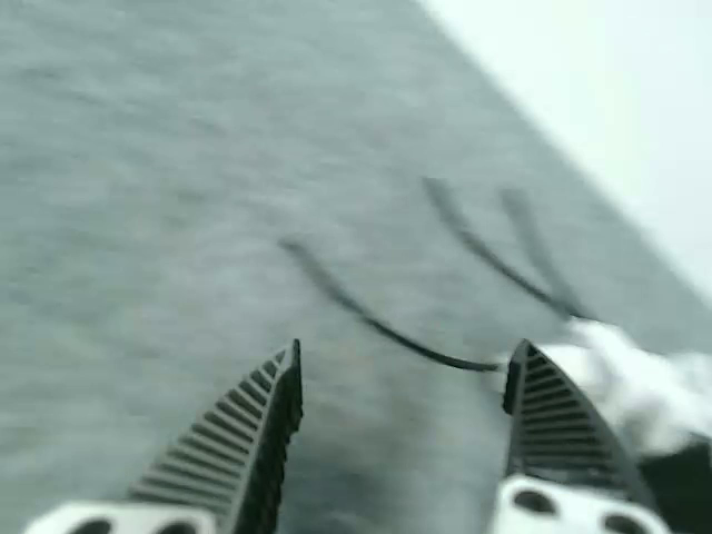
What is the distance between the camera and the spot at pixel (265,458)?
Along the camera's viewing axis, the spot at pixel (265,458) is 0.087 m out.
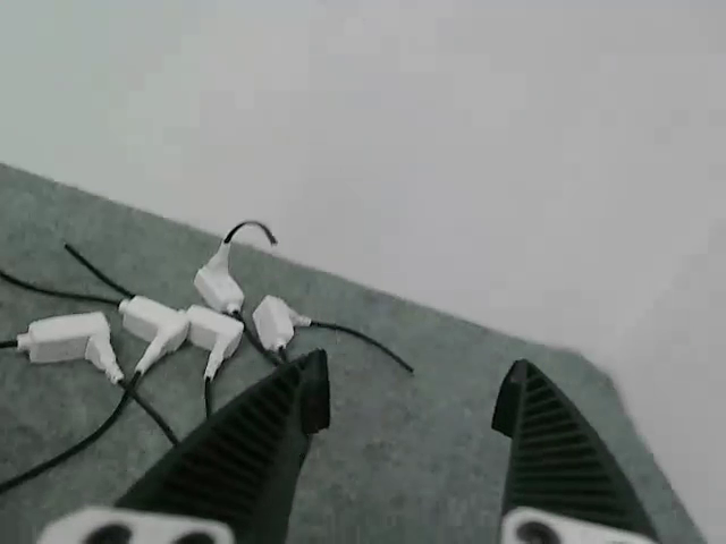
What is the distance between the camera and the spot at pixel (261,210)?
Along the camera's viewing axis, the spot at pixel (261,210) is 0.604 m out.
